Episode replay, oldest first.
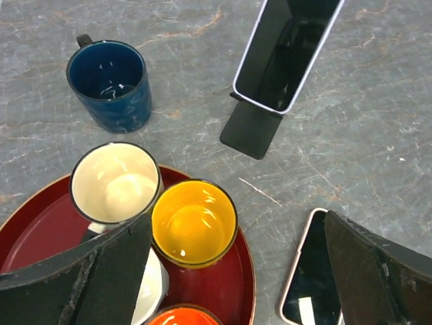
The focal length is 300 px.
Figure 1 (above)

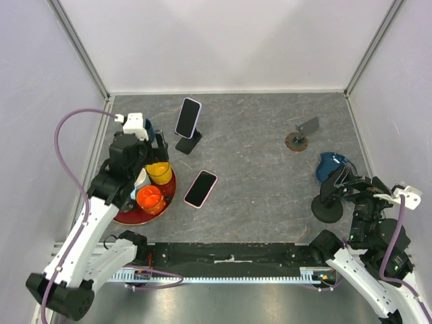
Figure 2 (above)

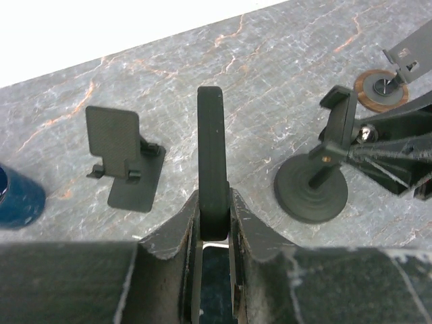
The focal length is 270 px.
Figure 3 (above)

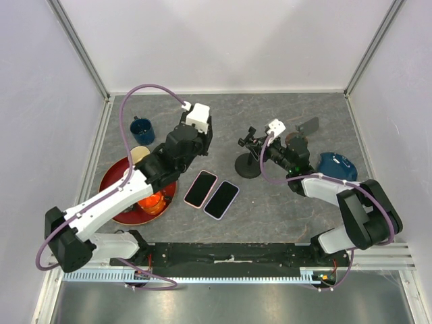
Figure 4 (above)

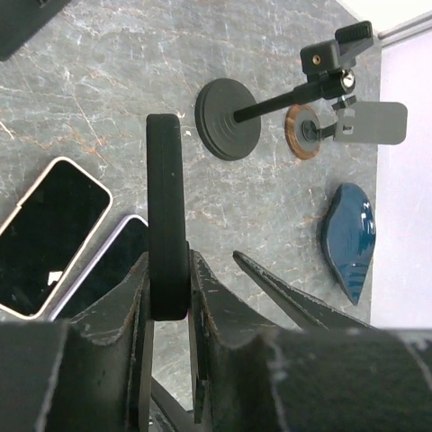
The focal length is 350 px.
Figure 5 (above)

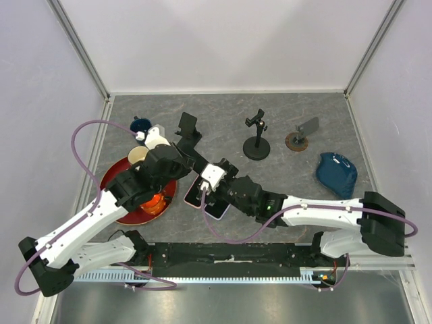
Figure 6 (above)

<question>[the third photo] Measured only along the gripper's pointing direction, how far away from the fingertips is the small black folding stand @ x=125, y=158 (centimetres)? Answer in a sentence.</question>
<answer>Moving straight along its axis, the tool tip reaches the level of the small black folding stand @ x=125, y=158 after 14.1 centimeters.</answer>
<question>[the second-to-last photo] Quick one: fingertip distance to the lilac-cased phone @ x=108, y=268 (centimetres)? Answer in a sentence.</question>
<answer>The gap from the gripper tips to the lilac-cased phone @ x=108, y=268 is around 23.8 centimeters.</answer>
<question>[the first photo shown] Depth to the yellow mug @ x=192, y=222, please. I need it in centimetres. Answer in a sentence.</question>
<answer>Along the camera's viewing axis, the yellow mug @ x=192, y=222 is 37.8 centimeters out.</answer>
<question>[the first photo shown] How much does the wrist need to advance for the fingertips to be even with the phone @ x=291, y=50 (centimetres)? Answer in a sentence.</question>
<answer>Ignoring sideways offset, the phone @ x=291, y=50 is ahead of the fingertips along the approach axis by 24.0 centimeters.</answer>
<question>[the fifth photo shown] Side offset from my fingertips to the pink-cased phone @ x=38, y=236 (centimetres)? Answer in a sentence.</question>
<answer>Taken left-right from the claw, the pink-cased phone @ x=38, y=236 is located 12.8 centimeters left.</answer>
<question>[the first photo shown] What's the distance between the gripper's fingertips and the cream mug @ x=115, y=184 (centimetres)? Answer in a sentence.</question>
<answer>From the end effector fingertips to the cream mug @ x=115, y=184 it is 26.4 centimeters.</answer>
